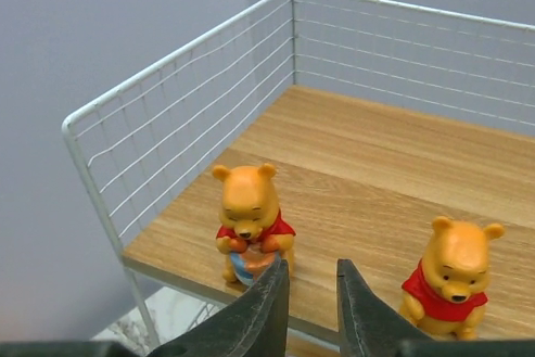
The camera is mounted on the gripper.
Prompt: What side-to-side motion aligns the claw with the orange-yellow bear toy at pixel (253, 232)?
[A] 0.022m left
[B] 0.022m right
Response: [A]

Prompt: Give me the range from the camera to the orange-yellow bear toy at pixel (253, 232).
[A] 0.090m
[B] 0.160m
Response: [B]

